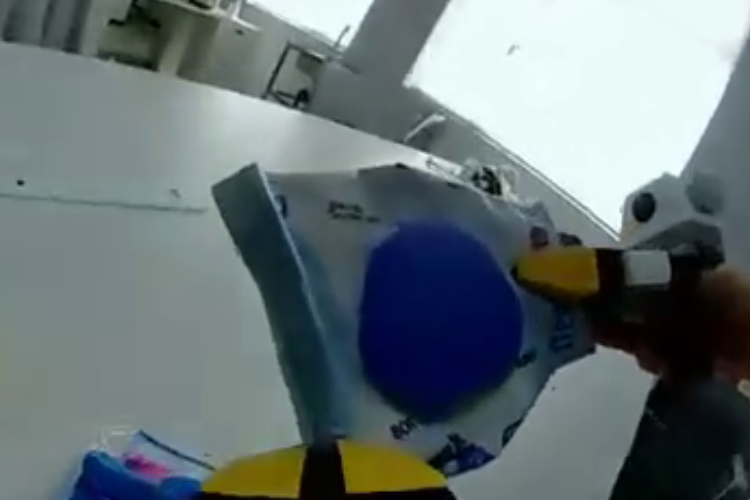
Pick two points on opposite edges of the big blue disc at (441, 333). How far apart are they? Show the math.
True size ≈ 9.4 cm
Edges: (441, 222), (441, 418)
Size in pixels = 418 - 222 = 196 px
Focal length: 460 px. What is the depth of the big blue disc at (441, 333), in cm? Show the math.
Depth = focal length · true size / size in pixels = 460 · 9.4 / 196 = 22.1 cm
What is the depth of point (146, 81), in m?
0.902
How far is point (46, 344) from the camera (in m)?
0.283
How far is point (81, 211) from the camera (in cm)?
43.2
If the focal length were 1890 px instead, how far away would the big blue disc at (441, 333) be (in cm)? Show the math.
Depth = focal length · true size / size in pixels = 1890 · 9.4 / 196 = 90.6 cm
